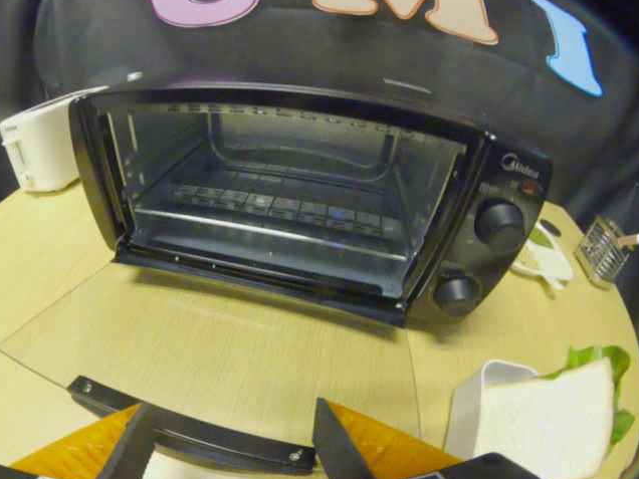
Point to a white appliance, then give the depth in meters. (41, 148), 0.349 metres
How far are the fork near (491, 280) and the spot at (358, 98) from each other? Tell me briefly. This image doesn't seem to have a fork in it.
